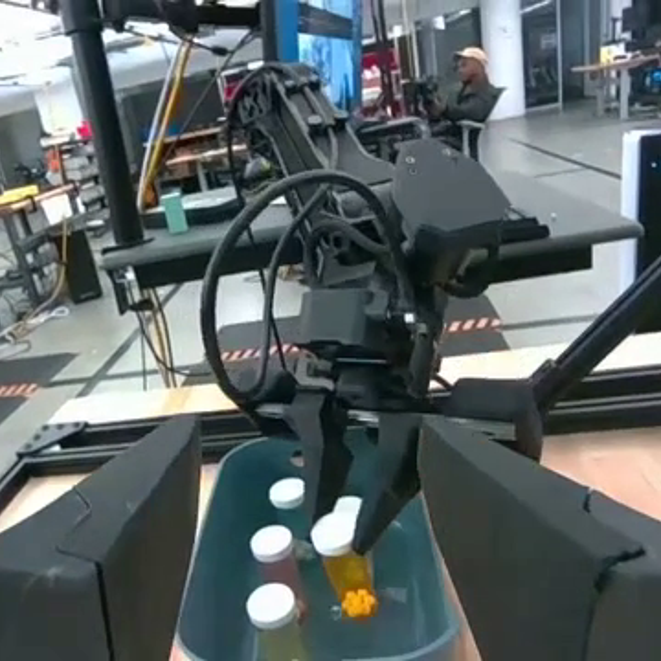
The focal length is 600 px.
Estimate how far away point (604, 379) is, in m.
0.572
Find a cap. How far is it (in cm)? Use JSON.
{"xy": [272, 608], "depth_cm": 32.8}
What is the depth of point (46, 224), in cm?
466.5
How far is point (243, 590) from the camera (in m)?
0.406
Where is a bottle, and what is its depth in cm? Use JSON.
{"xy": [346, 566], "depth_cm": 33.2}
